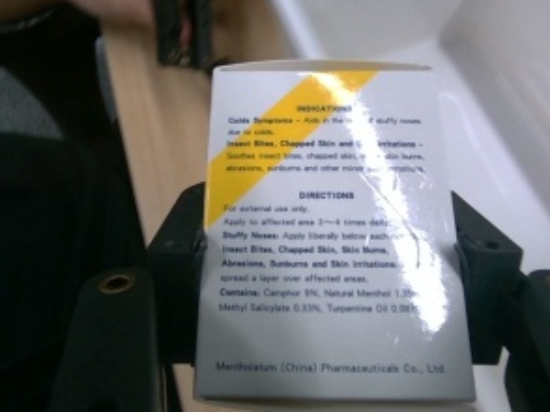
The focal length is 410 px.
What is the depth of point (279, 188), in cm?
8.1
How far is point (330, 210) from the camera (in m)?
0.08
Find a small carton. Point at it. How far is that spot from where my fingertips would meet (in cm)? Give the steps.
Where the fingertips would meet: at (310, 210), depth ≈ 11.2 cm
Small carton: at (332, 309), depth ≈ 7.4 cm
Forward = object depth − fingertip depth = 7.4 − 11.2 = -3.8 cm
Right of the fingertips ≈ 0.1 cm
Down from the fingertips ≈ 1.6 cm
Straight-line distance = √(forward² + right² + down²) = √((-3.8)² + 0.1² + 1.6²) = 4.1 cm
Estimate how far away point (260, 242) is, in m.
0.08
